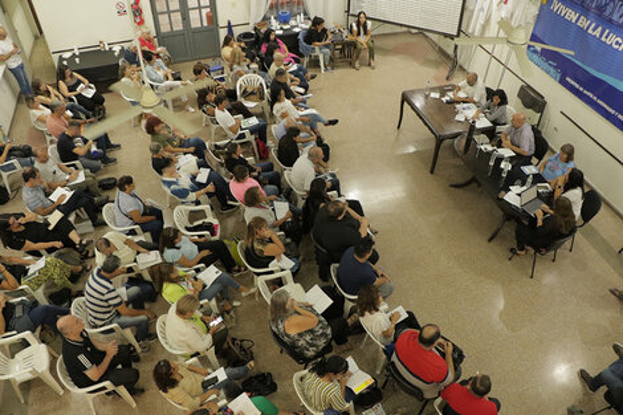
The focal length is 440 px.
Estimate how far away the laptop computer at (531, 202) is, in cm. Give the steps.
Edge pixels: (520, 208), (538, 190)
True span ≈ 31.5 cm
Span in pixels = √((538 - 520)² + (208 - 190)²) = 25 px
Distance = focal length · true span / span in pixels = 440 · 31.5 / 25 = 554.4 cm
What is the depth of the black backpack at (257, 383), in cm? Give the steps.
Edge pixels: (241, 384), (277, 384)
True span ≈ 35.3 cm
Span in pixels = 277 - 241 = 36 px
Distance = focal length · true span / span in pixels = 440 · 35.3 / 36 = 431.4 cm
